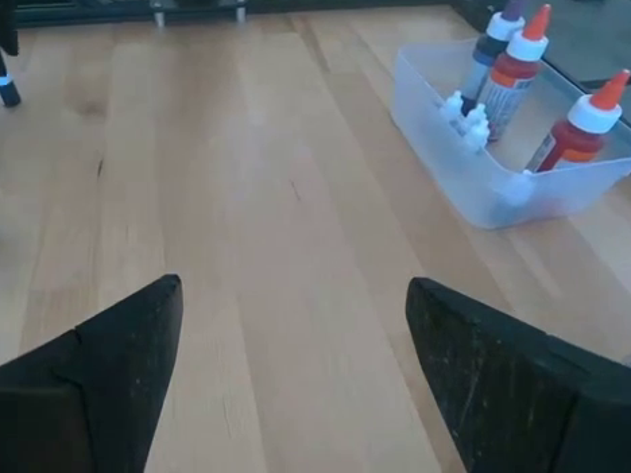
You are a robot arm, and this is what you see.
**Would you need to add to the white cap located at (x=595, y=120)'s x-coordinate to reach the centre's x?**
no

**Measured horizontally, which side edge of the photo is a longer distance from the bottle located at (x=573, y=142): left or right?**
left

